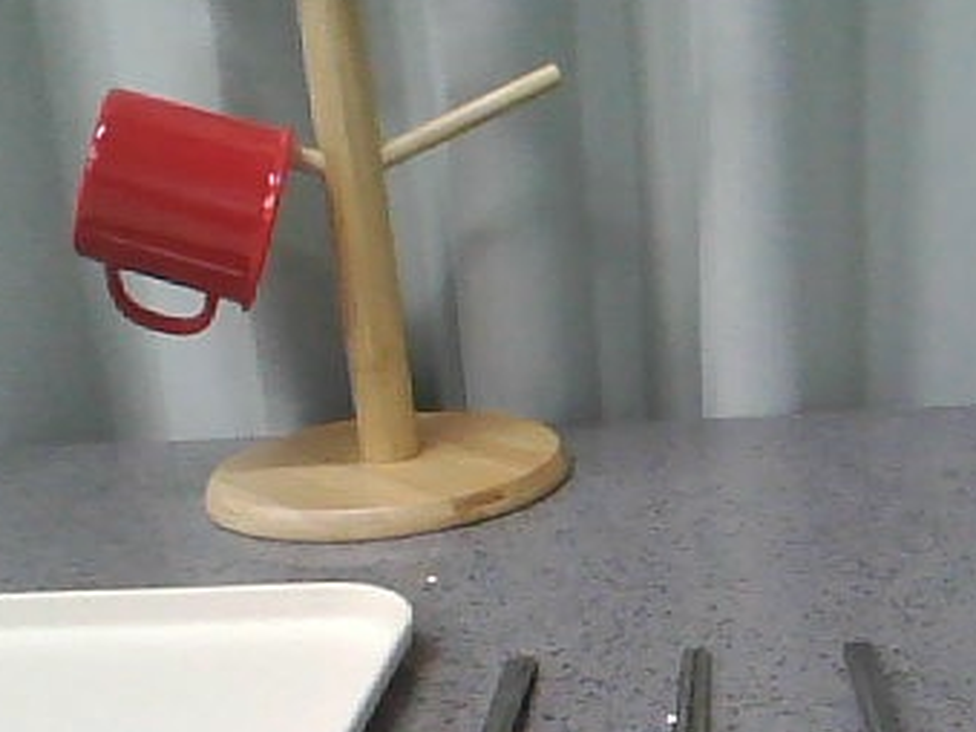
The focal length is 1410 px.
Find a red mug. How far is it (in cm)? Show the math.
Location: (182, 188)
Opposite edges: (80, 194), (269, 241)
Size in pixels = sqrt((269 - 80)^2 + (241 - 194)^2) = 195 px
Actual size ≈ 6.8 cm
Distance from the camera = focal length * actual size / size in pixels = 1410 * 6.8 / 195 = 49.2 cm
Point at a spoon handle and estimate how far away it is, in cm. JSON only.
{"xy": [859, 655], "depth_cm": 41.4}
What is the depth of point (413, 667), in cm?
42.7
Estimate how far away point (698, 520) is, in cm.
53.7
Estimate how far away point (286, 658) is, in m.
0.434
